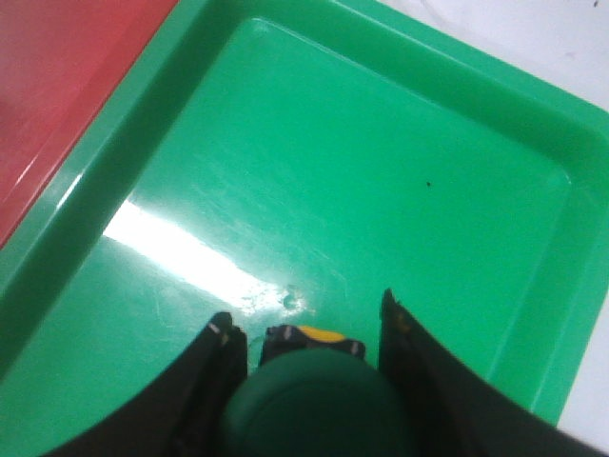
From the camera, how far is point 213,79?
278mm

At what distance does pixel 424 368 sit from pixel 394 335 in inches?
0.63

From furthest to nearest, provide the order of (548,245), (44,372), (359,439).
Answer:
(548,245) > (44,372) > (359,439)

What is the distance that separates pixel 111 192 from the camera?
252 millimetres

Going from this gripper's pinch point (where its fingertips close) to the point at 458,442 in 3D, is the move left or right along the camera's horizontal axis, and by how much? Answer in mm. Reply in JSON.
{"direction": "right", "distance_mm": 18}

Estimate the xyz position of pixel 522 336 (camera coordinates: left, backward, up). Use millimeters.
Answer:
(-112, -240, -60)

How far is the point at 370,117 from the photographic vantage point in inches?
10.87

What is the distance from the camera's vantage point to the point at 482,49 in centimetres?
29.2

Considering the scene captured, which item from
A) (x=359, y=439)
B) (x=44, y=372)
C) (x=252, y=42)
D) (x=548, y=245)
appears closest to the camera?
(x=359, y=439)

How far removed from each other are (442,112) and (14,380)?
0.890ft

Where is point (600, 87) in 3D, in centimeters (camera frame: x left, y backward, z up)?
(-18.2, -28.8, 7.9)

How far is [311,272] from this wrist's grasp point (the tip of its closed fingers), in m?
0.138

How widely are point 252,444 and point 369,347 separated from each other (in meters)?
0.168

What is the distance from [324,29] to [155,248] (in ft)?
0.517

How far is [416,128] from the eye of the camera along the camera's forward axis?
275 millimetres

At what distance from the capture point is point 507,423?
67mm

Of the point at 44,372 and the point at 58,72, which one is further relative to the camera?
the point at 58,72

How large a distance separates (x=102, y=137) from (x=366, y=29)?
153 mm

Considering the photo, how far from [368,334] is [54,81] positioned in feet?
0.753

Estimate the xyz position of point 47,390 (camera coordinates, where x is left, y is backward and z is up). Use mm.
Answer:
(127, -235, -86)

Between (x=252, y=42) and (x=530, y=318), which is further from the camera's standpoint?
(x=252, y=42)

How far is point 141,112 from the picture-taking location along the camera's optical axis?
0.816 feet

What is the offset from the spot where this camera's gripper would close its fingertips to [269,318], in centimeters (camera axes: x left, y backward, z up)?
(2.0, -13.1, -2.2)

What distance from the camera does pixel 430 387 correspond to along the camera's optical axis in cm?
7.8

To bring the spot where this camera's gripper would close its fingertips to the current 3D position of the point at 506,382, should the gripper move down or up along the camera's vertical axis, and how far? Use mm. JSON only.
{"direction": "down", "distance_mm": 49}

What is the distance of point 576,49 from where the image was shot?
294 mm

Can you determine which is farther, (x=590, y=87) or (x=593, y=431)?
(x=590, y=87)
